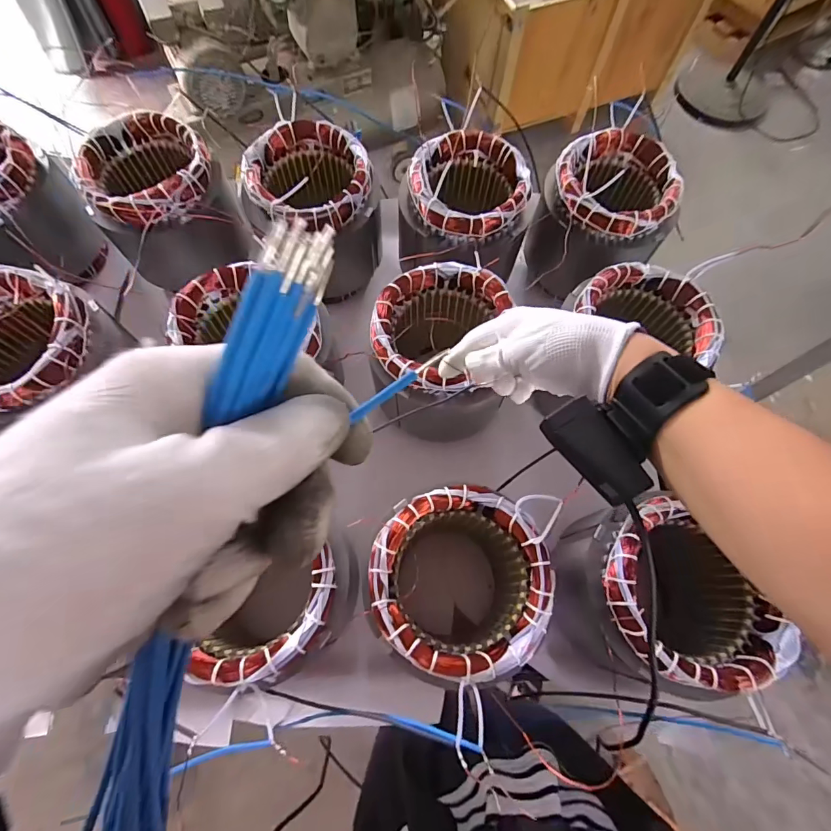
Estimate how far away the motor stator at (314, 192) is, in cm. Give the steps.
Edge pixels: (325, 121), (326, 302)
Actual size: about 22.6 cm
Size in pixels = sqrt((326 - 325)^2 + (302 - 121)^2) = 181 px
Focal length: about 440 px
Depth = focal length * actual size / size in pixels = 440 * 22.6 / 181 = 54.9 cm
